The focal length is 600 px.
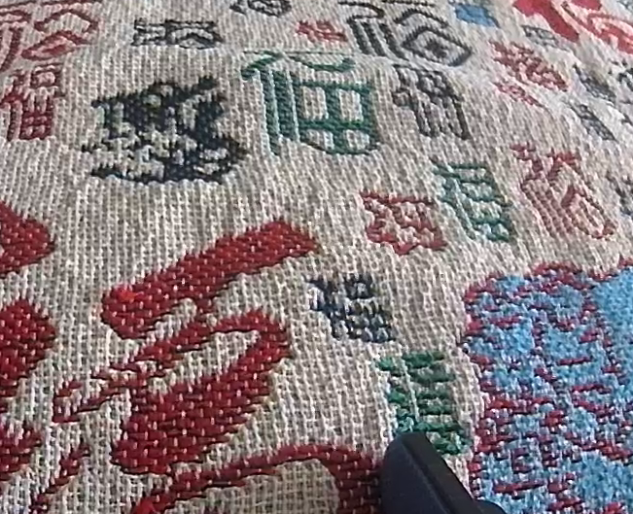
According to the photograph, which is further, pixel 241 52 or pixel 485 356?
pixel 241 52

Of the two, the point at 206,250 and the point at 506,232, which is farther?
the point at 506,232

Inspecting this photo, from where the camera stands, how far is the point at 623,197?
0.199 meters

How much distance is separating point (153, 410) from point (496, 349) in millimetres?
84

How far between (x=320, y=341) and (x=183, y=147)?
0.238ft

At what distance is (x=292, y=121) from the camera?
186mm

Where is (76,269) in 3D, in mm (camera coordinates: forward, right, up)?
(136, -57, -3)

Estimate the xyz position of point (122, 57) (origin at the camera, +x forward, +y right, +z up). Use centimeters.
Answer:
(19.2, -6.4, 7.0)

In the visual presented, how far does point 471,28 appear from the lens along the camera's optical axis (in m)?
0.257

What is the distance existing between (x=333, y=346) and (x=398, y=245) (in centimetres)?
3.8

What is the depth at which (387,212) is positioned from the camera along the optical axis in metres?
0.169

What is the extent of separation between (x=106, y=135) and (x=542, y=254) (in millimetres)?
134

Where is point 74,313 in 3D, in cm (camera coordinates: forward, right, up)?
(12.8, -5.5, -1.3)

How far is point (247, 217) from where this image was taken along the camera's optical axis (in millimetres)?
157

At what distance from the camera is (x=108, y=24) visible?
21.1cm

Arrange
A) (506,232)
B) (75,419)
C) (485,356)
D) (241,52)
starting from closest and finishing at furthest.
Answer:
(75,419)
(485,356)
(506,232)
(241,52)

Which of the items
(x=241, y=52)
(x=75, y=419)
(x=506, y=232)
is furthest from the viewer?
(x=241, y=52)

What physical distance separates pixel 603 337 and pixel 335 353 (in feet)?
0.260

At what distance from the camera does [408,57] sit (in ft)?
0.757

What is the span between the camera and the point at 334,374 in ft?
0.434

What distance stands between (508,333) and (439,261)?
2.6 centimetres

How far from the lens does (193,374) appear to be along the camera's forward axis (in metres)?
0.125

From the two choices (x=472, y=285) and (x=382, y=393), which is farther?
(x=472, y=285)
